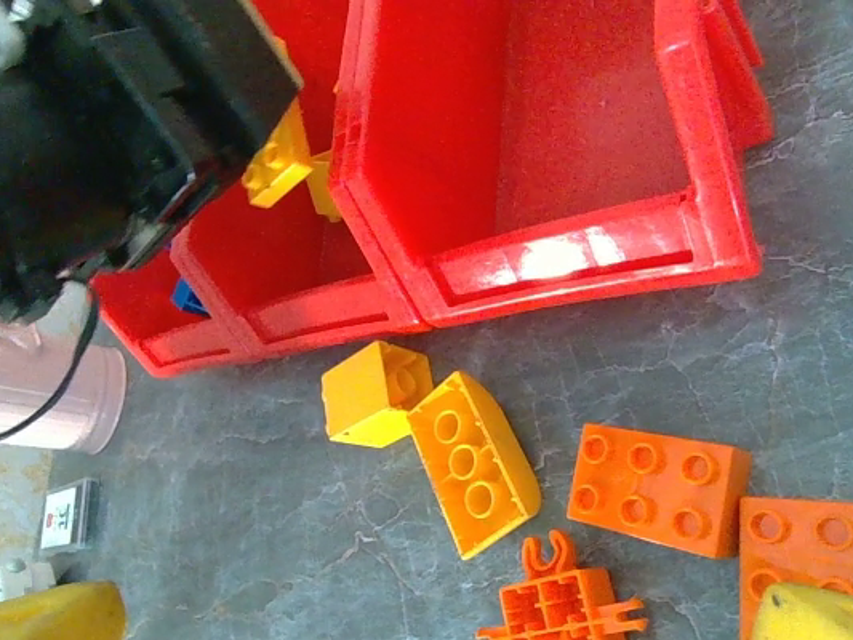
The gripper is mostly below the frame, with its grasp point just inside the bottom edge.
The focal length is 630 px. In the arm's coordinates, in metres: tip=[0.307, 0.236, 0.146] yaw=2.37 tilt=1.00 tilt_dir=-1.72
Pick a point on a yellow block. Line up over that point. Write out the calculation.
Yellow block: at (370, 392)
Spot straight below the gripper: (734, 591)
Offset right in the image ≈ -0.123 m
Offset up in the image ≈ 0.077 m
Image right, in the arm's axes = (cos(yaw), sin(yaw)) = (cos(2.37), sin(2.37)) = (-0.717, 0.697)
Image up, in the arm's axes = (-sin(yaw), cos(yaw)) = (-0.697, -0.717)
Move = offset right × image right + offset up × image up = -0.123 × (-0.717, 0.697) + 0.077 × (-0.697, -0.717) = (0.035, -0.141) m
Goal = tip + move = (0.307, 0.236) + (0.035, -0.141) = (0.342, 0.095) m
Length of the move = √(0.035² + (-0.141)²) = 0.145 m
Lined up before moving (within 0.02 m)? 0.145 ≥ 0.02, so no
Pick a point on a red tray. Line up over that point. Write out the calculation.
Red tray: at (536, 156)
Spot straight below the gripper: (734, 591)
Offset right in the image ≈ -0.055 m
Offset up in the image ≈ 0.175 m
Image right, in the arm's axes = (cos(yaw), sin(yaw)) = (cos(2.37), sin(2.37)) = (-0.717, 0.697)
Image up, in the arm's axes = (-sin(yaw), cos(yaw)) = (-0.697, -0.717)
Move = offset right × image right + offset up × image up = -0.055 × (-0.717, 0.697) + 0.175 × (-0.697, -0.717) = (-0.083, -0.164) m
Goal = tip + move = (0.307, 0.236) + (-0.083, -0.164) = (0.224, 0.072) m
Length of the move = √((-0.083)² + (-0.164)²) = 0.184 m
Lined up before moving (within 0.02 m)? 0.184 ≥ 0.02, so no
